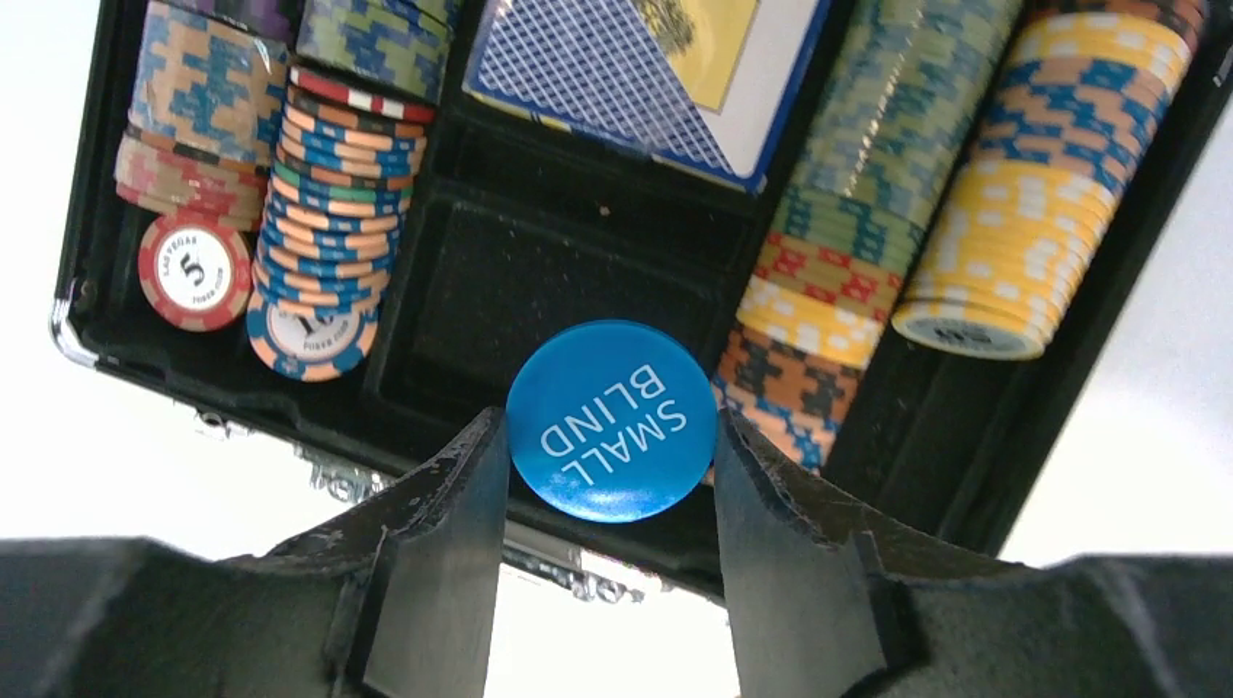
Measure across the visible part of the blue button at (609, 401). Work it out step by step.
True span ≈ 4.6 cm
Endpoints: (602, 322), (622, 521)
Span in the image = √((622 - 602)² + (521 - 322)²) = 200 px
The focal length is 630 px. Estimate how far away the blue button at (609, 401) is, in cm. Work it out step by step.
Distance = focal length · true span / span in the image = 630 · 4.6 / 200 = 14.5 cm
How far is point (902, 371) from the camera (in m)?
0.204
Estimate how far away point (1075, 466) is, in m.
0.213
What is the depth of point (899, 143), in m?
0.156
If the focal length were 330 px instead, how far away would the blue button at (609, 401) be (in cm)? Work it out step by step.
Distance = focal length · true span / span in the image = 330 · 4.6 / 200 = 7.6 cm
